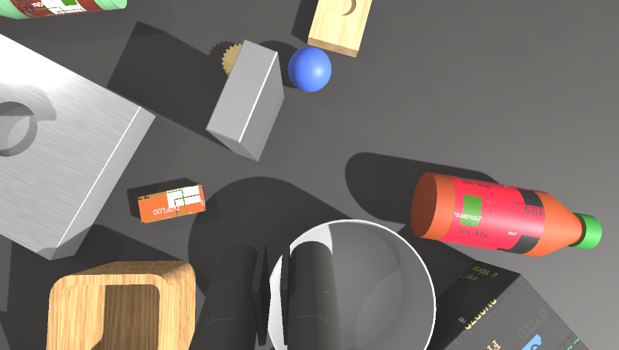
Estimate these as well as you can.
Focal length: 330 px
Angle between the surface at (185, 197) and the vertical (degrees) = 90
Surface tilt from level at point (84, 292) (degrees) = 90
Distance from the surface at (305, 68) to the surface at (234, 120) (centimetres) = 9.7
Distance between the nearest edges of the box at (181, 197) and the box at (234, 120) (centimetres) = 4.3
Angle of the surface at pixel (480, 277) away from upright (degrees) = 0
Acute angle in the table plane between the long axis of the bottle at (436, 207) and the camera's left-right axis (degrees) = 10
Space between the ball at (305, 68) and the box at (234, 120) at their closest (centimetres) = 1.1
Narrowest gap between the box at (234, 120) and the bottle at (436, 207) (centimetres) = 14.5
